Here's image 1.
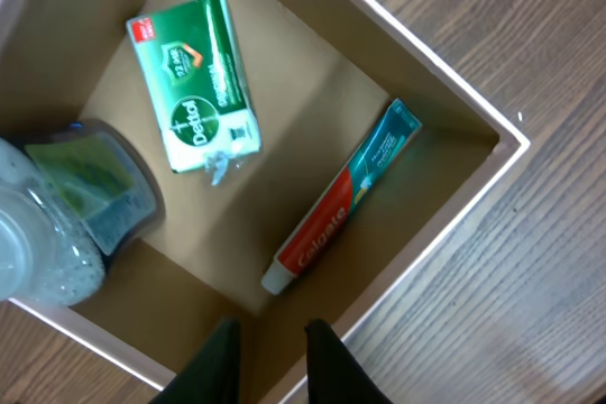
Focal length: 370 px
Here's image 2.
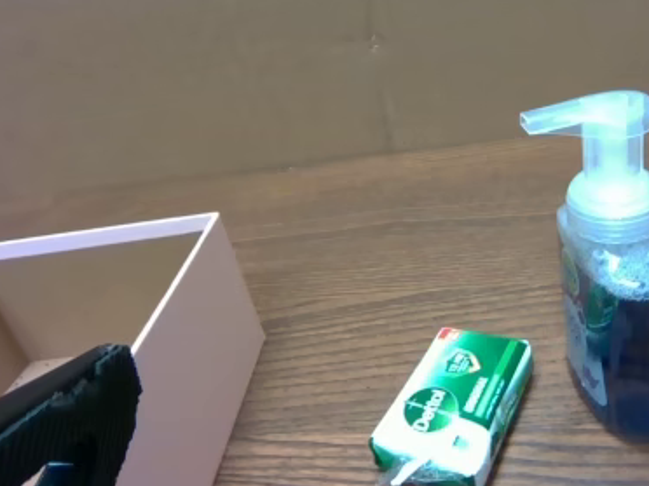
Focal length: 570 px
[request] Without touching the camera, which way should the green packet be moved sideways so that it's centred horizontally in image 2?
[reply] left
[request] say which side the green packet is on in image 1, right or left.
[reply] left
